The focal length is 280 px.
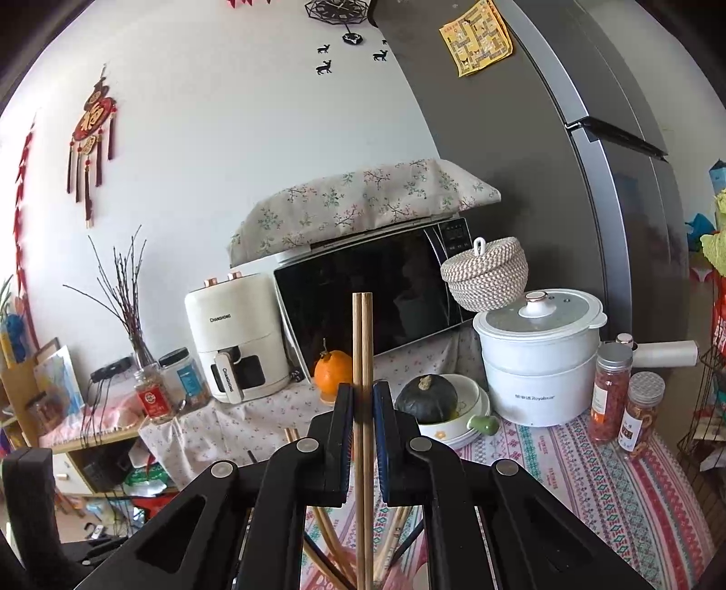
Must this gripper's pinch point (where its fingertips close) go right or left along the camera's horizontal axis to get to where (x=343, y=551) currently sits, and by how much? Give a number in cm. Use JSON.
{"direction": "left", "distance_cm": 2.1}

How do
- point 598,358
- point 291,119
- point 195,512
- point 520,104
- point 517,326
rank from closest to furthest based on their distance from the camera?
point 195,512
point 598,358
point 517,326
point 520,104
point 291,119

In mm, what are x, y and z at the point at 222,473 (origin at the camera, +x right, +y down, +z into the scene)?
(-40, 43, 62)

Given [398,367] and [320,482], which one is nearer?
[320,482]

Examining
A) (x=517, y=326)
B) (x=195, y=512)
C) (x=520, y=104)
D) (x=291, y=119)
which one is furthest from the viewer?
(x=291, y=119)

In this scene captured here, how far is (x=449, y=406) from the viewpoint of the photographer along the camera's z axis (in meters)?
0.415

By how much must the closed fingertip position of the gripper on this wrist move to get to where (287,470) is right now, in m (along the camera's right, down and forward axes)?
(-0.022, 0.004, -0.065)

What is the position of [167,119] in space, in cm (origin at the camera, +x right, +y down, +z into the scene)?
(-75.2, -76.2, 64.9)

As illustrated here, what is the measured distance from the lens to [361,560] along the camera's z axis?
0.106 metres

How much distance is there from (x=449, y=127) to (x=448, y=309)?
2.005 feet

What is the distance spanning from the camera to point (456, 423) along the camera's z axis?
38.5cm

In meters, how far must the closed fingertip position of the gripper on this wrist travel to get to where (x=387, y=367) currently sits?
0.528

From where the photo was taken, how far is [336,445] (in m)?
0.082

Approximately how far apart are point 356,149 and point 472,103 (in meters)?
0.413

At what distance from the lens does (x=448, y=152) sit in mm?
794

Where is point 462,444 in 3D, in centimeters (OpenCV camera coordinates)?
(15.6, 19.9, 39.6)

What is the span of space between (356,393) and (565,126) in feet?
2.106

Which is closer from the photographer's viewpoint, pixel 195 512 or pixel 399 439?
pixel 195 512

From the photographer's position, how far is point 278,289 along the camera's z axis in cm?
53.5

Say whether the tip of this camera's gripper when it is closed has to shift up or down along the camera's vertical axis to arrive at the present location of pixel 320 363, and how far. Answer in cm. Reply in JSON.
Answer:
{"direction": "down", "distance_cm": 3.8}

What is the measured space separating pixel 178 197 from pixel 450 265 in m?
0.875

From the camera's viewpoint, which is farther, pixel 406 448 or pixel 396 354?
pixel 396 354

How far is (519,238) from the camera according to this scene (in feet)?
2.139

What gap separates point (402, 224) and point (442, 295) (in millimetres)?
182

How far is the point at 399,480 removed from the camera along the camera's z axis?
2.67 inches

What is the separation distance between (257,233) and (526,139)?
63.6 cm

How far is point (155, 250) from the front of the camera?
2.383ft
